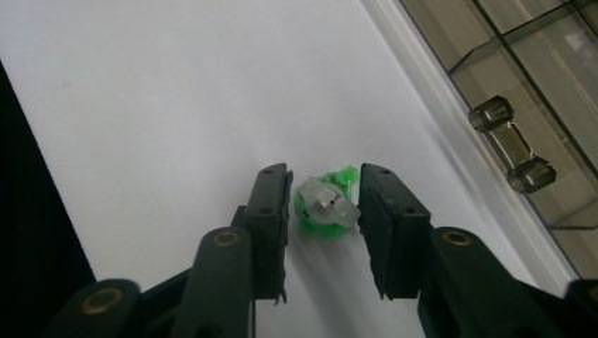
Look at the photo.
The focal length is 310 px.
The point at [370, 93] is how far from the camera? Roughly 125mm.
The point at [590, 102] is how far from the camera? Roughly 127mm.
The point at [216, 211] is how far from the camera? Roughly 115mm.
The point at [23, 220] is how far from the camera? Roughly 112mm.
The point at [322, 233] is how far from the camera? Roughly 113mm.
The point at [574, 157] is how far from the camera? Roughly 123mm.
